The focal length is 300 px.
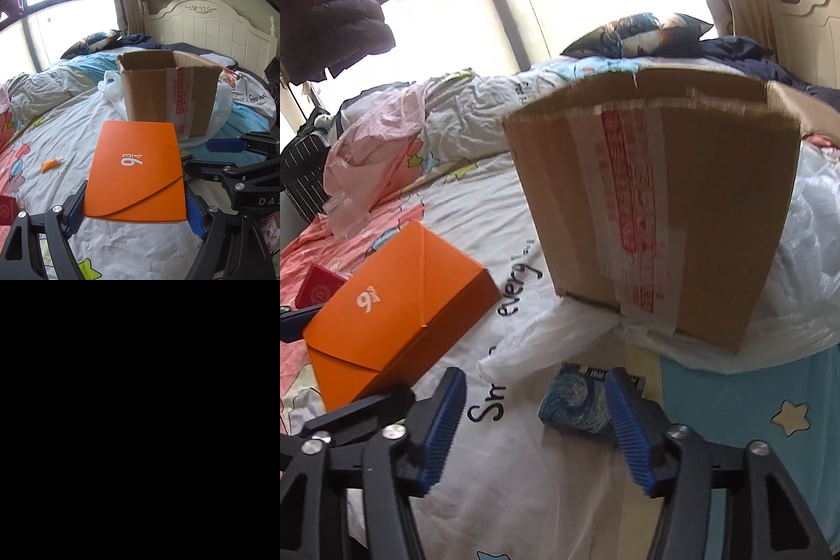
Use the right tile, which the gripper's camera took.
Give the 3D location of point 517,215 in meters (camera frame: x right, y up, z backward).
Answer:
(-0.055, 0.085, -0.380)

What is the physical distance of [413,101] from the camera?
1.877ft

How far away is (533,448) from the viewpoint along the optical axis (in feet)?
0.586

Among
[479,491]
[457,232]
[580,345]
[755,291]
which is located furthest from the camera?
[457,232]

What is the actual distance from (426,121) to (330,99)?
1232mm

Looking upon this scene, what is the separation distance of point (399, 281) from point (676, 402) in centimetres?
18.4

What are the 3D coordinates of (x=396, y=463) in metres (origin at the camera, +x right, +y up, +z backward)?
(-0.044, -0.049, -0.059)

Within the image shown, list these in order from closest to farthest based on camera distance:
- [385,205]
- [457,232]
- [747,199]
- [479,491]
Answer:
[747,199] → [479,491] → [457,232] → [385,205]

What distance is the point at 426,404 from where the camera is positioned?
0.280ft

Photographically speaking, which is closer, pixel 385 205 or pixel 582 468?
pixel 582 468

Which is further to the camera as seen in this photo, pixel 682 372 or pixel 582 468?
pixel 682 372

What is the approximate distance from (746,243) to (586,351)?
0.145m

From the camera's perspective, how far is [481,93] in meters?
0.548

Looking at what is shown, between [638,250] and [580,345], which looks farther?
[580,345]

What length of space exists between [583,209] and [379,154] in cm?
65.3

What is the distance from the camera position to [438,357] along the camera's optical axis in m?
0.118

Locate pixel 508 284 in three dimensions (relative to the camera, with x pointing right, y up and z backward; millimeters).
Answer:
(-51, -5, -285)

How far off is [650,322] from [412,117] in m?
0.708

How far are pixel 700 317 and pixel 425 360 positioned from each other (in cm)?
15.5

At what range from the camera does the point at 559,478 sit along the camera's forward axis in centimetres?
16.0

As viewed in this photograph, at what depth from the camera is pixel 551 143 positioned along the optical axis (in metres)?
0.136

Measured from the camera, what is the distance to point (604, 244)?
0.168 m

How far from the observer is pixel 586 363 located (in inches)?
8.57
